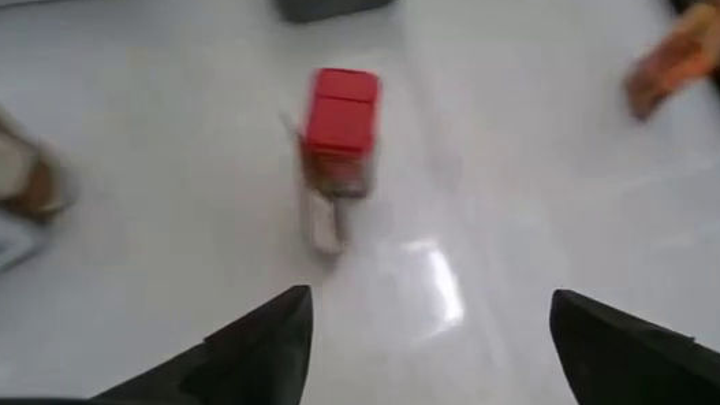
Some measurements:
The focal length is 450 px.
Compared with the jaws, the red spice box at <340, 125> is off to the left.
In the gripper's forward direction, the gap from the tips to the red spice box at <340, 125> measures 20 centimetres.
